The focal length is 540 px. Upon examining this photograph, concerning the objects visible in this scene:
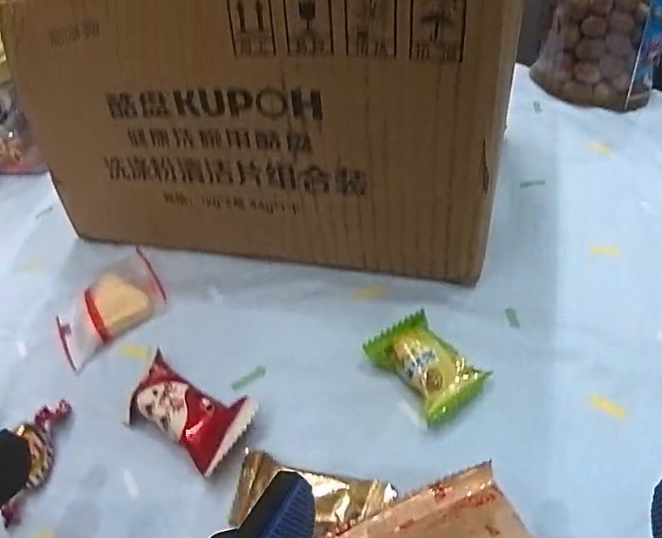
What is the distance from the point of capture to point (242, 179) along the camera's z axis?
22.9cm

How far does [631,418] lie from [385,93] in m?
0.153

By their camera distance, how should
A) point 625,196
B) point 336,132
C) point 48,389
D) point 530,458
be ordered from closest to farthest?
point 530,458, point 336,132, point 48,389, point 625,196

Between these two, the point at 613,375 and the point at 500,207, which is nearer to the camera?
the point at 613,375

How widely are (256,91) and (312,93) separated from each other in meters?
0.022

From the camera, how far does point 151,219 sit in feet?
0.875

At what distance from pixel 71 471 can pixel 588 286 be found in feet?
0.807

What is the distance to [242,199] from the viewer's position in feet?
0.778

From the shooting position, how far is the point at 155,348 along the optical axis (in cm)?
23.8

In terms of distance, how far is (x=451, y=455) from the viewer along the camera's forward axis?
0.182 meters

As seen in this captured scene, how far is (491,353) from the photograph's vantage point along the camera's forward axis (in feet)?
0.688

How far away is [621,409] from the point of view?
0.594 feet

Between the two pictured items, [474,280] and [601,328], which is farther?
[474,280]

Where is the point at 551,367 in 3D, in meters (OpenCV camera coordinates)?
(0.088, 0.039, 0.200)

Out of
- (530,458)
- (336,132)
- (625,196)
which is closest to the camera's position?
(530,458)

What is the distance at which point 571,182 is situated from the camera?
0.282 m

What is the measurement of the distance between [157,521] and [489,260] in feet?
0.608

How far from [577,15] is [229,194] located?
261 millimetres

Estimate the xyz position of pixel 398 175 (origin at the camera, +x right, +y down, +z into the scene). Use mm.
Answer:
(25, -35, 203)

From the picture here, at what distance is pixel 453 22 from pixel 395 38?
20 millimetres

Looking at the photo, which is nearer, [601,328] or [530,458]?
[530,458]

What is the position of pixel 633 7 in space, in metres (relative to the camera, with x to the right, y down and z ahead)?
(0.185, -0.182, 0.287)

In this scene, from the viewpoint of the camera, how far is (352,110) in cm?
18.8
